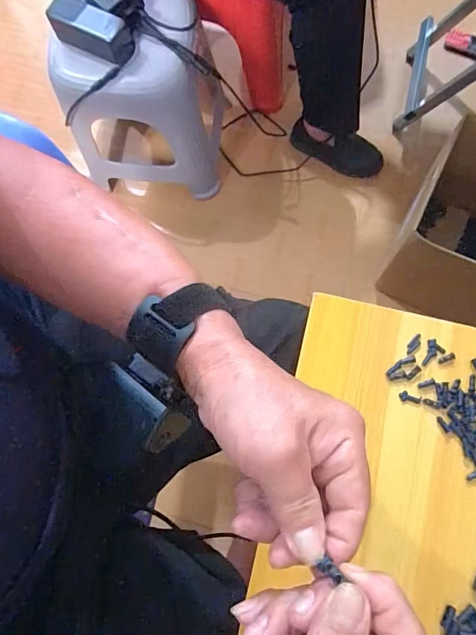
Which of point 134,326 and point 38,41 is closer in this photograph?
point 134,326

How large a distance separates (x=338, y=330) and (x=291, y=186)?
0.722m

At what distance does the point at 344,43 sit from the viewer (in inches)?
34.75

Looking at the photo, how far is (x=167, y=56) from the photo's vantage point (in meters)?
0.814

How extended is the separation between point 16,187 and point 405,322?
0.343 meters

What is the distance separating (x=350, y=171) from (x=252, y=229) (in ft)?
0.927

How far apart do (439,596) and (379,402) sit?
17.3cm

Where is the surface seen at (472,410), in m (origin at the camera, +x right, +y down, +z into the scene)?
(0.228, 0.090, 0.380)

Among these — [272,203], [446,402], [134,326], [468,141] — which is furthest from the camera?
[272,203]

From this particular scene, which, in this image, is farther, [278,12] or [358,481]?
[278,12]

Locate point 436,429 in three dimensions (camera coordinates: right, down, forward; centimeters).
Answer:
(19.3, 10.8, 38.1)

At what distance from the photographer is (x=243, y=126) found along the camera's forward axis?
1108 mm

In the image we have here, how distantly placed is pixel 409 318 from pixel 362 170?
726 mm

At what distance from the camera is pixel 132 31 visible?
821 millimetres

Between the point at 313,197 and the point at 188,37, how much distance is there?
423 mm

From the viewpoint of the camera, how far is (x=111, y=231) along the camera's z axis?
268mm

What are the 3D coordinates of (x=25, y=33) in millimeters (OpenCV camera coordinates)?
(-608, -828, 1351)

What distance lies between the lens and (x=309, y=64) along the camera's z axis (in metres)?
0.932

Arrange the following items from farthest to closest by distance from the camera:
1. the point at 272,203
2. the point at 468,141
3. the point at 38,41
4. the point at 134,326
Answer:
the point at 38,41, the point at 272,203, the point at 468,141, the point at 134,326

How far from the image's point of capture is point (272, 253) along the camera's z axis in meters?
1.015

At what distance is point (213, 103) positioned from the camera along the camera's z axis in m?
1.130

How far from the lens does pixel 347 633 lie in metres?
0.168

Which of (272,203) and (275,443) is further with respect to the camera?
(272,203)
